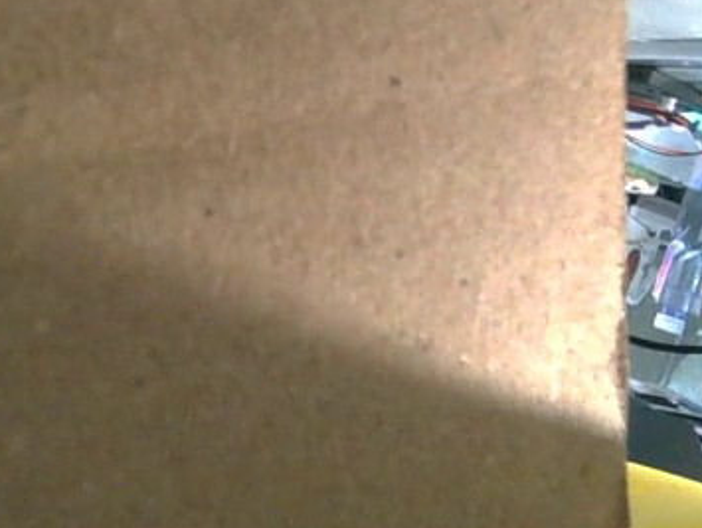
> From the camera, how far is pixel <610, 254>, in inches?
Looks like 2.6 inches.
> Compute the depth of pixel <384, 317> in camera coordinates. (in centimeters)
That's 6.3 centimeters.
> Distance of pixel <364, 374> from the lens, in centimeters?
Approximately 6.3 centimeters.
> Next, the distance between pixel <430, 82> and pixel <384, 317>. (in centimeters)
1.9 centimeters
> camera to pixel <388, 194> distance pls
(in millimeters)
Maybe 61 millimeters.
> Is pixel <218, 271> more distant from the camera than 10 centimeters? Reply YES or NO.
NO.
